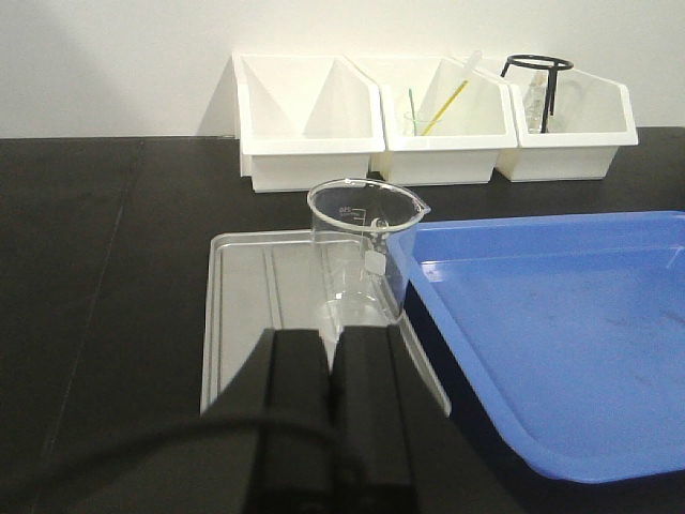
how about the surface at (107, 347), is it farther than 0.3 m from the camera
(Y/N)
Y

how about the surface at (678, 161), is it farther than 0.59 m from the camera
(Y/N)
Y

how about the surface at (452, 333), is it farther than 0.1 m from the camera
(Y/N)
Y

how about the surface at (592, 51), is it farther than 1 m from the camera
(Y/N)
N

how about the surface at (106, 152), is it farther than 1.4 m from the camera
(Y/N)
N

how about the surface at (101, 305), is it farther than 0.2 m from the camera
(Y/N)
Y

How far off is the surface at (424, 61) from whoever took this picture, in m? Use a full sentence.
From the viewpoint of this photo, the surface at (424, 61) is 0.759 m away.

